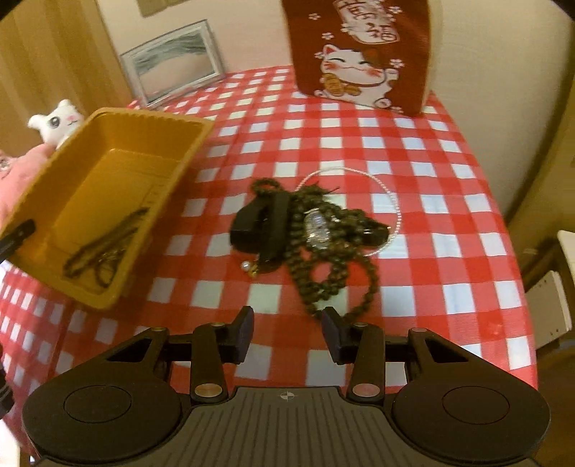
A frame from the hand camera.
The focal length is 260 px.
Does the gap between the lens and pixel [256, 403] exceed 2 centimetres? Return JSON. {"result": true}
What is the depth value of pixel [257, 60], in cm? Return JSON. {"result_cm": 55.8}
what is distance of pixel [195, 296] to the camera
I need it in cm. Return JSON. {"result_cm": 23.5}
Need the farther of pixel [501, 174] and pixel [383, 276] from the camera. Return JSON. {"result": "pixel [501, 174]"}
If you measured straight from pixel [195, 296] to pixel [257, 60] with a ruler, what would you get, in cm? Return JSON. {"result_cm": 61.4}
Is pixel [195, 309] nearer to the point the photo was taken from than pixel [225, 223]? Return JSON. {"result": true}
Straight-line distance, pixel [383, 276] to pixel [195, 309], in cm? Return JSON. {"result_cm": 16.7}
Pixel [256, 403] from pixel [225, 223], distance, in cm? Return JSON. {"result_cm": 24.6}
